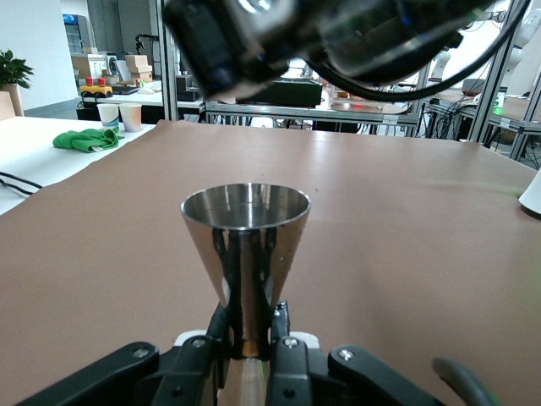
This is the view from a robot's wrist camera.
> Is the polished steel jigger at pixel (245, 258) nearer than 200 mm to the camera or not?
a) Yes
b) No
a
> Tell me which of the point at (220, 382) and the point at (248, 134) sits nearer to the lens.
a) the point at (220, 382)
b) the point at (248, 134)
a
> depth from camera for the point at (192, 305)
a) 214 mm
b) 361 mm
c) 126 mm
b
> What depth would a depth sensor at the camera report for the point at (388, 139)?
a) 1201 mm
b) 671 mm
a
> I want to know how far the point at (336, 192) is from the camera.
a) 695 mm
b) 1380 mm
a
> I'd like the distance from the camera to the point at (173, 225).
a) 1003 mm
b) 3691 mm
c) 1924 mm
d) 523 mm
d
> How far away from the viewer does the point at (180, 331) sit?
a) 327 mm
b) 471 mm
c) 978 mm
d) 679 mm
a
